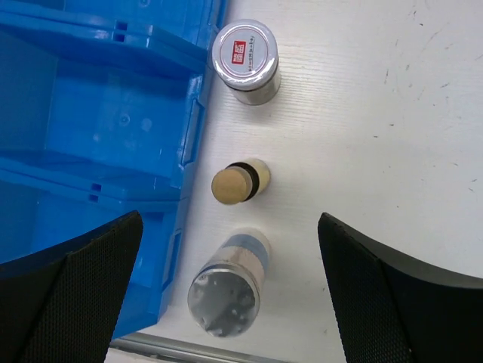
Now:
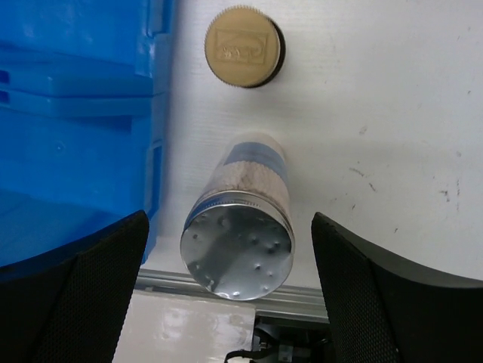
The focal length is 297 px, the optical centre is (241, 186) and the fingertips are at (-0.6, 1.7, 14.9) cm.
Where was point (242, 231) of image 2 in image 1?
[227, 288]
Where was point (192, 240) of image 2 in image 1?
[194, 293]
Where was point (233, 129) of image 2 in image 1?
[233, 224]
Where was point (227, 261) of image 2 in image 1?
[215, 308]
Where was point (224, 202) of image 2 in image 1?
[217, 269]
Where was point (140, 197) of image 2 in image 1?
[161, 268]
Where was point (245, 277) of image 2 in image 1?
[226, 319]
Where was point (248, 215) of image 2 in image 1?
[232, 279]
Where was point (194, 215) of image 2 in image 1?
[197, 277]
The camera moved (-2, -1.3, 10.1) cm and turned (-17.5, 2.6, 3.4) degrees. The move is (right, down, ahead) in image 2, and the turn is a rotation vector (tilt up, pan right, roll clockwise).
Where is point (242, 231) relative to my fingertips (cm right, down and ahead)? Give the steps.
Same point in image 1: (227, 288)
Lens distortion: small
With the camera's turn undone = (227, 288) rotated by (17.5, -2.6, -3.4) degrees = (218, 195)
Parallax in y = 195 - 231 = -36 px
Pixels from centre = 195 - 186 = 9 px
Depth = (focal length · move down - pixels from centre · move ahead) / parallax = (297 · (-1.3) - 9 · 10.1) / (-36) = (-386.1 - 90.9) / (-36) = -477 / (-36) = 13.2 cm
Right of the camera = (x - centre x) · depth / focal length = (242 - 241) · 13.2 / 297 = 0.0 cm
Down from the camera = (y - centre y) · depth / focal length = (231 - 186) · 13.2 / 297 = 2.0 cm
From the fingertips = (right, down, depth) - fingertips = (0.0, 2.0, 13.2) - (-0.6, 1.7, 14.9) = (0.6, 0.3, -1.7) cm
If I closed now, would that point be between the fingertips? maybe
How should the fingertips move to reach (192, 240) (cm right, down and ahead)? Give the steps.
Same point in image 1: (194, 293)
Lens distortion: small, but there's too little parallax to triangulate reliably
Depth by eye ≈ 14.5 cm
Right of the camera = (x - centre x) · depth / focal length = (192 - 241) · 14.5 / 297 = -2.4 cm
Down from the camera = (y - centre y) · depth / focal length = (240 - 186) · 14.5 / 297 = 2.6 cm
From the fingertips = (right, down, depth) - fingertips = (-2.4, 2.6, 14.5) - (-0.6, 1.7, 14.9) = (-1.8, 0.9, -0.4) cm
If I closed now, would that point be between the fingertips? yes
